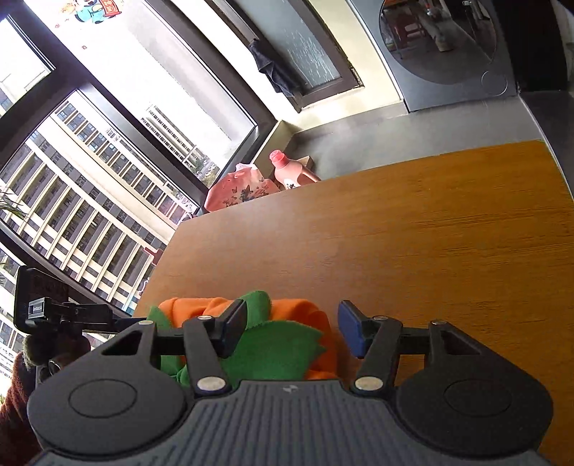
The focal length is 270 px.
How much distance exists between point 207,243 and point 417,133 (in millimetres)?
1100

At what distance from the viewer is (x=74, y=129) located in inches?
29.57

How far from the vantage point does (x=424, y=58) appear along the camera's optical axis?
0.831 m

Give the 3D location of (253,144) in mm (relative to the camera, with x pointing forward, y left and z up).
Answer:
(1394, 210, 552)

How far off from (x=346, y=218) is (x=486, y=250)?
0.398ft

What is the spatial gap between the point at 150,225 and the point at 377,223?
1.107 metres

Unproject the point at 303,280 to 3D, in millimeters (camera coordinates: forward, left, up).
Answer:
(215, -10, -29)

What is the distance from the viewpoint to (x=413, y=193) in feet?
0.666

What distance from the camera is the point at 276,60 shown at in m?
1.156

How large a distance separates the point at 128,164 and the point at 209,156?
22.04 inches

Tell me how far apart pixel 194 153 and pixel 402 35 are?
1211mm

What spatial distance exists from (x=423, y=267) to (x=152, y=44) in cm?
181.0

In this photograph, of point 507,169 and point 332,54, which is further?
point 332,54

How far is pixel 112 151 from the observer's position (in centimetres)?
90.7

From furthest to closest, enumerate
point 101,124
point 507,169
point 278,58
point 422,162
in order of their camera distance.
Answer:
1. point 278,58
2. point 101,124
3. point 422,162
4. point 507,169

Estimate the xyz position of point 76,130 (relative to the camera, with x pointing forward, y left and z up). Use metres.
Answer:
(0.758, 0.884, 0.470)

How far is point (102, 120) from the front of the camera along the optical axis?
835mm

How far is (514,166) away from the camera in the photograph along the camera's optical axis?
156mm

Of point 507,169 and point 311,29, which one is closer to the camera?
point 507,169

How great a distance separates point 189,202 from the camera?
1.191 metres

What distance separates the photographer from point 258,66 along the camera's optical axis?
1.153 metres

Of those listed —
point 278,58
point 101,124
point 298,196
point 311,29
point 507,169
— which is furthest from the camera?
point 278,58

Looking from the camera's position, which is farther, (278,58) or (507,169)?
(278,58)
